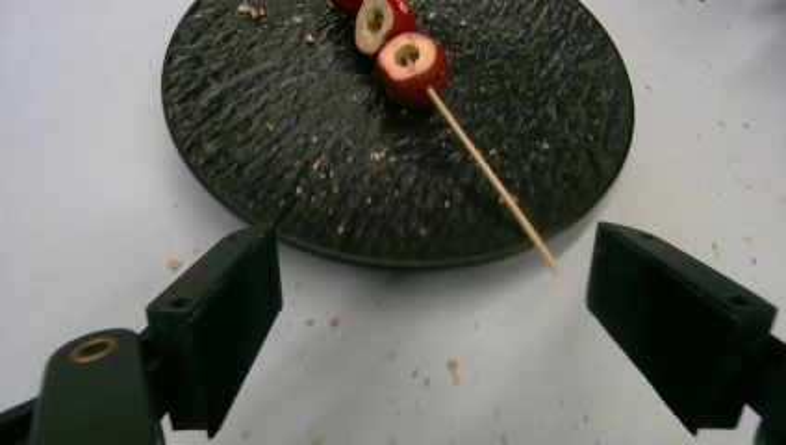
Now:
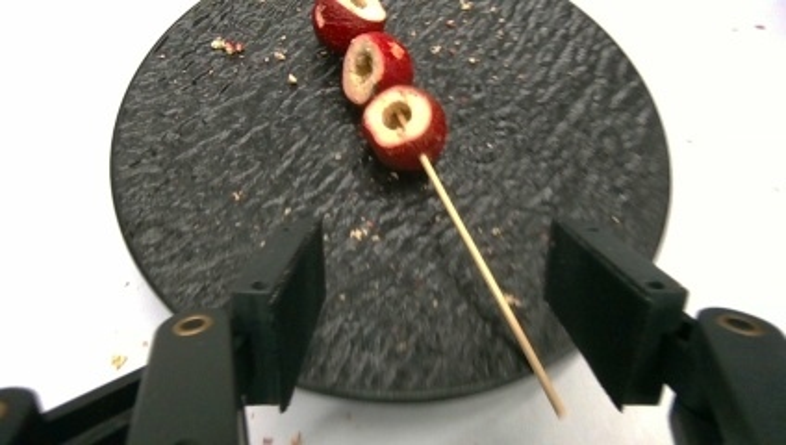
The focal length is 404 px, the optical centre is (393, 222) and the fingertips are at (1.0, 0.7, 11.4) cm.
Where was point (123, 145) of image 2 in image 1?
[171, 83]
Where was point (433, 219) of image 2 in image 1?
[439, 145]
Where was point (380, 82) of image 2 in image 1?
[390, 32]
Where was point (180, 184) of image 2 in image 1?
[220, 116]
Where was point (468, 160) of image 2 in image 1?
[465, 100]
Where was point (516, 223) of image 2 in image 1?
[509, 146]
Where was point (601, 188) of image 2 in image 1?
[577, 116]
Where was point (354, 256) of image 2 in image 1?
[375, 172]
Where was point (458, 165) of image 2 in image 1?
[457, 104]
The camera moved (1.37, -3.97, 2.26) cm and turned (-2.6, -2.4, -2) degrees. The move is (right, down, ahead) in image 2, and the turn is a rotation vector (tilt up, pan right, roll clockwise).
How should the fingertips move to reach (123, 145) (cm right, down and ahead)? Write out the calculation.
Match in image 1: (171, 83)
Lens distortion: small
Without the rotation = (171, 83) rotated by (2.6, 2.4, 2) degrees = (194, 58)
Shift in y = 58 - 145 = -87 px
Pixels from centre = 58 - 222 = -164 px
Depth = (focal length × move down - pixels from centre × move ahead) / shift = (404 × (-3.97) - (-164) × 2.26) / (-87) = (-1603.88 - (-370.64)) / (-87) = -1233.24 / (-87) = 14.2 cm
Right of the camera = (x - centre x) × depth / focal length = (123 - 393) × 14.2 / 404 = -9.5 cm
Down from the camera = (y - centre y) × depth / focal length = (145 - 222) × 14.2 / 404 = -2.7 cm
From the fingertips = (right, down, depth) - fingertips = (-9.5, -2.7, 14.2) - (1.0, 0.7, 11.4) = (-10.5, -3.4, 2.8) cm
If I closed now, would that point be between the fingertips? no
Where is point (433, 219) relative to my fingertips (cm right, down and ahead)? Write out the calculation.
Match in image 1: (439, 145)
Lens distortion: small
Without the rotation = (439, 145) rotated by (2.6, 2.4, 2) degrees = (460, 127)
Shift in y = 127 - 219 = -92 px
Pixels from centre = 127 - 222 = -95 px
Depth = (focal length × move down - pixels from centre × move ahead) / shift = (404 × (-3.97) - (-95) × 2.26) / (-92) = (-1603.88 - (-214.7)) / (-92) = -1389.18 / (-92) = 15.1 cm
Right of the camera = (x - centre x) × depth / focal length = (433 - 393) × 15.1 / 404 = 1.5 cm
Down from the camera = (y - centre y) × depth / focal length = (219 - 222) × 15.1 / 404 = -0.1 cm
From the fingertips = (right, down, depth) - fingertips = (1.5, -0.1, 15.1) - (1.0, 0.7, 11.4) = (0.5, -0.8, 3.7) cm
If I closed now, would that point be between the fingertips? no
